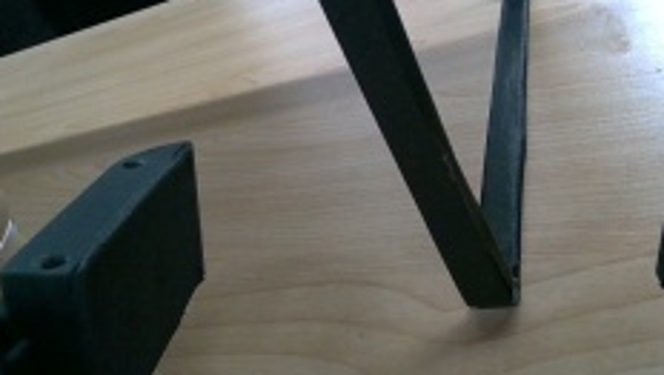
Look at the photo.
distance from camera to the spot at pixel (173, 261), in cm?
Roughly 8.9 cm.
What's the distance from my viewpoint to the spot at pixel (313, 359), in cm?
Roughly 17.5 cm.
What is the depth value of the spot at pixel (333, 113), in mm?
Roughly 278 mm.
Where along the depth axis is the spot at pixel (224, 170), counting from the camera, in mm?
Roughly 280 mm.
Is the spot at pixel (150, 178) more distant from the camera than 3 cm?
Yes.
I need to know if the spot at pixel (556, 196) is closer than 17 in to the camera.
Yes.
